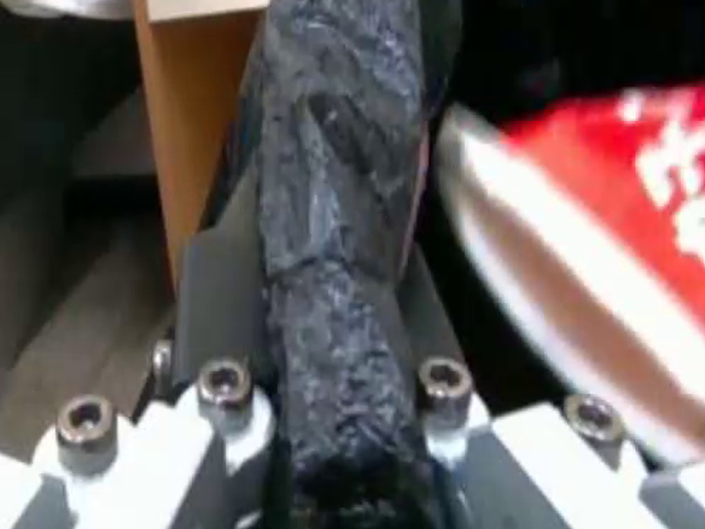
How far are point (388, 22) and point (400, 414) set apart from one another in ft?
0.179

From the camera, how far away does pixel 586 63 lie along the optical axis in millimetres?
191

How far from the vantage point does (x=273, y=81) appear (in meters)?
0.113

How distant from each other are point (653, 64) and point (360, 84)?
0.372 feet

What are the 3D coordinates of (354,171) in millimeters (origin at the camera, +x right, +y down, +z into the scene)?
(0, -10, 105)

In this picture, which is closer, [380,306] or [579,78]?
[380,306]

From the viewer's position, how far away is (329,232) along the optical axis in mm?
98

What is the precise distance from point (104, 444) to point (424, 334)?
4.7 centimetres

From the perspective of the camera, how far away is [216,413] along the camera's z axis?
0.089 meters

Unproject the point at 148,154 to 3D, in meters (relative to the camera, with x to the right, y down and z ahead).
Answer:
(-0.296, -0.120, 0.978)

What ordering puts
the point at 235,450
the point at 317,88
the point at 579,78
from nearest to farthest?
the point at 235,450 < the point at 317,88 < the point at 579,78

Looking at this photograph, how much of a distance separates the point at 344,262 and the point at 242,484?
0.085ft

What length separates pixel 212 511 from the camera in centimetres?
8.3

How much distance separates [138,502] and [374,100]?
0.061m

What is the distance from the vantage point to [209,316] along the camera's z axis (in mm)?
102

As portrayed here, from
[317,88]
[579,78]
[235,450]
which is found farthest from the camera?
[579,78]

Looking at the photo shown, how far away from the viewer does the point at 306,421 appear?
8.5 cm

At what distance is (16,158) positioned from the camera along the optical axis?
552 millimetres

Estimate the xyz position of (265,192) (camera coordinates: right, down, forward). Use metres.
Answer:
(-0.013, -0.008, 0.105)

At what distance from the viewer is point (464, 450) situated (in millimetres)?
92

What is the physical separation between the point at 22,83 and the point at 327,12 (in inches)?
20.21
